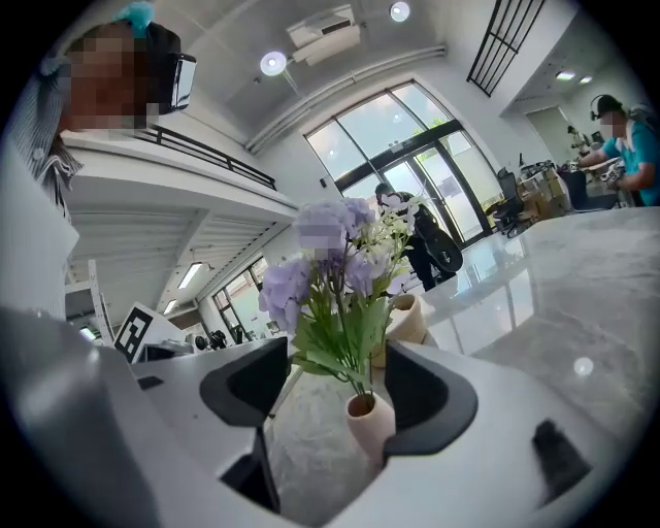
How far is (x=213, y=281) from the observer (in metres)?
4.781

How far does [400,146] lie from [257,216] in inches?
141.66

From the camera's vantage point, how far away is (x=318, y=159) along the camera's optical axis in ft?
11.308

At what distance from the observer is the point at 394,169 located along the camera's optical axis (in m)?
3.276

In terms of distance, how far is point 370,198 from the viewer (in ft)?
11.514

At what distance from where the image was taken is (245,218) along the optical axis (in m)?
2.913

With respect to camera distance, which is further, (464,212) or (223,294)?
(223,294)

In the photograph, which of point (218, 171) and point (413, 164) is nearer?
point (218, 171)

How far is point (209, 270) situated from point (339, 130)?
4867mm

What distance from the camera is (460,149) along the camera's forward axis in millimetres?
2724

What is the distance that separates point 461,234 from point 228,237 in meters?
5.376

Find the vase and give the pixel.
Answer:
[369, 424]

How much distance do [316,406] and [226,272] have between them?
545.2 cm

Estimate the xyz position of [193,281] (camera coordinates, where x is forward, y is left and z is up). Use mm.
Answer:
(3942, 4375, -567)

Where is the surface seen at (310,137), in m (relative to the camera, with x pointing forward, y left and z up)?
(3.726, 0.609, 3.579)

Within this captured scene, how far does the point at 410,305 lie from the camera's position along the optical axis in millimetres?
437

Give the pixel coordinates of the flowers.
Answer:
(340, 257)

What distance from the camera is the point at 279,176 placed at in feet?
12.168

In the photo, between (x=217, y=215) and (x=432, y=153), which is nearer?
(x=217, y=215)
